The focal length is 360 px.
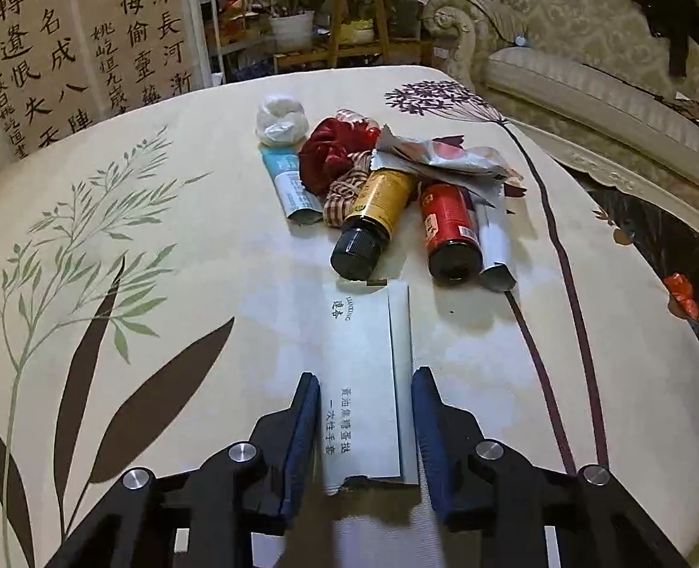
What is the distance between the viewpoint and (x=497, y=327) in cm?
14.1

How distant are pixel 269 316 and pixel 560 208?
0.179m

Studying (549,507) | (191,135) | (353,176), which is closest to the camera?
(549,507)

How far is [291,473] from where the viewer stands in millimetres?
73

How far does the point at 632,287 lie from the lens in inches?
5.86

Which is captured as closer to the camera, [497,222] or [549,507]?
[549,507]

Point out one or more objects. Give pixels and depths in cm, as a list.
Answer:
- white packet (368, 382): 12.0 cm

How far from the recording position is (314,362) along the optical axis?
135mm

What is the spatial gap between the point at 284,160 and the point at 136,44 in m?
0.879

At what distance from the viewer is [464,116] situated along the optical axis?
0.930 ft

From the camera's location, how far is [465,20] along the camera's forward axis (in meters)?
1.176

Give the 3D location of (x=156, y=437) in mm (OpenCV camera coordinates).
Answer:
(-74, 57, 114)

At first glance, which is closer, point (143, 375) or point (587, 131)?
point (143, 375)

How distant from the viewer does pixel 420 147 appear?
0.167m

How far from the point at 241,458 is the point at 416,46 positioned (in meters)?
1.423

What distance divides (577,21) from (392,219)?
2098mm

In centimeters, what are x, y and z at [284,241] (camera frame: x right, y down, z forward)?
(-3.3, -2.1, 18.1)

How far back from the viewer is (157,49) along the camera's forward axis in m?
0.727
